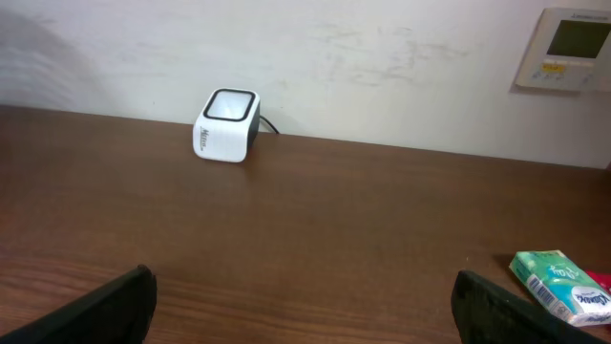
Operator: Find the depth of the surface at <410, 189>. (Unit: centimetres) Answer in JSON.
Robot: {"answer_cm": 48.1}
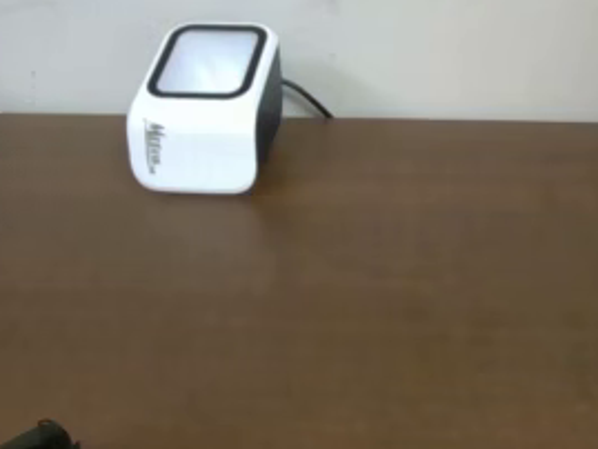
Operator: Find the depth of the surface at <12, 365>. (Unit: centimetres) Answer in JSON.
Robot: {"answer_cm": 38.9}
